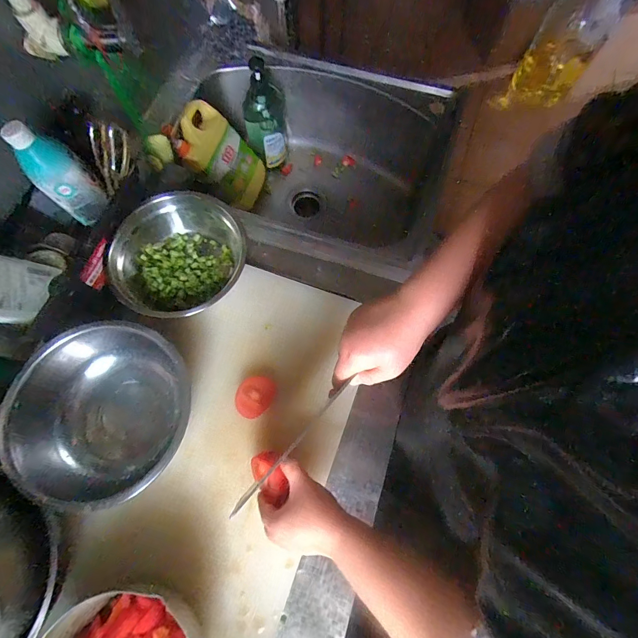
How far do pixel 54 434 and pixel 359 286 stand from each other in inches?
19.12

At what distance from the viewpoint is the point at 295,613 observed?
44.3 centimetres

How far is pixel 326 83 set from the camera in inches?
32.23

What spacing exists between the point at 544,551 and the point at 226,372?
0.414 m

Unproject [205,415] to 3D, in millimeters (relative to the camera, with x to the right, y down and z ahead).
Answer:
(-161, 137, 494)

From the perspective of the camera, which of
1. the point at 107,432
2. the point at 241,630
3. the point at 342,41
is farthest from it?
the point at 342,41

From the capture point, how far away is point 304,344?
0.544 meters

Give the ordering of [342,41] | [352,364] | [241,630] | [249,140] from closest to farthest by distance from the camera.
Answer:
[352,364] < [241,630] < [249,140] < [342,41]

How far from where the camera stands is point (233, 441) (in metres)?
0.491

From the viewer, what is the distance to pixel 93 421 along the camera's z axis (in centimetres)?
48.7

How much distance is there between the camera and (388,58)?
1.074m

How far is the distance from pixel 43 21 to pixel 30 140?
0.167 m

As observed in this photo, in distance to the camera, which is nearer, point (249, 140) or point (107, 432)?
point (107, 432)

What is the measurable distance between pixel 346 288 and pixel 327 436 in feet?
0.798

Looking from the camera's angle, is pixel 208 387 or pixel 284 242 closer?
pixel 208 387

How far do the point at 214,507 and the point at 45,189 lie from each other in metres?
0.502

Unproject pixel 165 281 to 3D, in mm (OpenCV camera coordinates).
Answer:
(-242, -60, 547)

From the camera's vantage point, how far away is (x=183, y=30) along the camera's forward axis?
72.2cm

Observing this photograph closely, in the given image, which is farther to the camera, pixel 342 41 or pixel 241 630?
pixel 342 41

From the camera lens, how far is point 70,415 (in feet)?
1.561

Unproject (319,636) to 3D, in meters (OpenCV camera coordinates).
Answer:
(0.000, 0.397, 0.434)

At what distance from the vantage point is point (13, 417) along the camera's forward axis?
441 mm

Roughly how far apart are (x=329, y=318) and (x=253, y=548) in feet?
1.088
